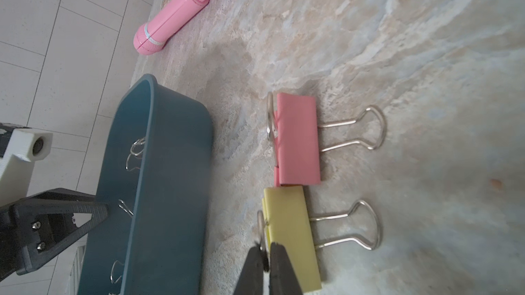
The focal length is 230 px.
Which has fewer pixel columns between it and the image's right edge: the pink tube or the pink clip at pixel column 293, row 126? The pink clip.
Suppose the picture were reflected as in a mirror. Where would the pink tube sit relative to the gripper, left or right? Right.
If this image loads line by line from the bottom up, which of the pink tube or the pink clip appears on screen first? The pink clip.
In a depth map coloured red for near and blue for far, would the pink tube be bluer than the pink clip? Yes.
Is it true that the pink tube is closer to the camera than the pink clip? No.
